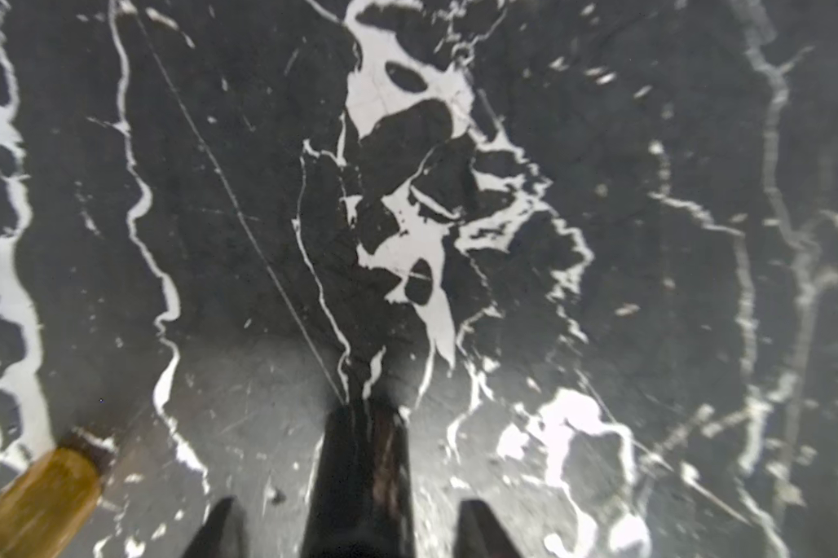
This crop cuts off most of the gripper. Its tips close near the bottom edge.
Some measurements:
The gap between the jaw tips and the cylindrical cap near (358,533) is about 0.8 cm.
